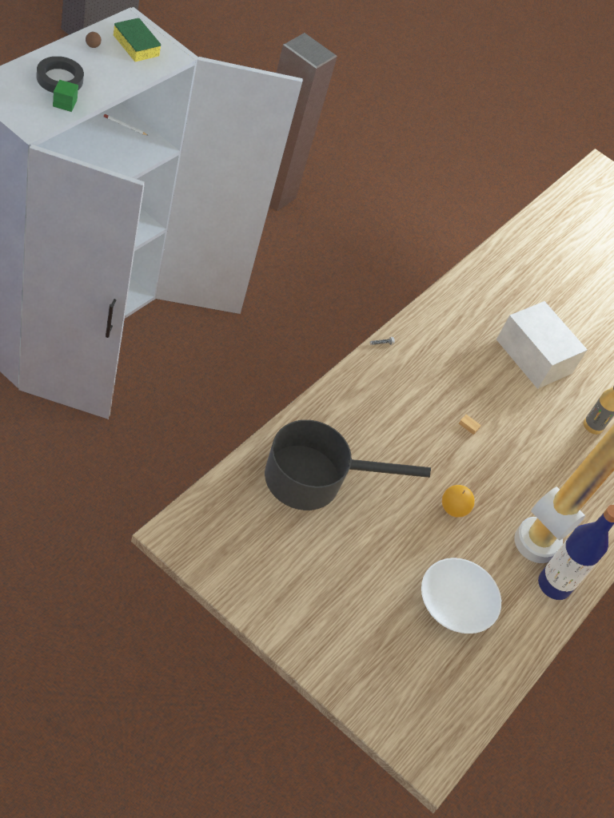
What distance is the block at <469, 424> from the camera at? (in m) Round it. 2.7 m
Depth of the pot at <317, 465> from the viewer? (in m) Round it. 2.6 m
Is point <526, 7> nearer than 10 m to the camera or not? yes
Given point <173, 743> and point <337, 486>, return the one closer to the camera. point <337, 486>
Point <552, 517> closer than point <513, 259>? yes
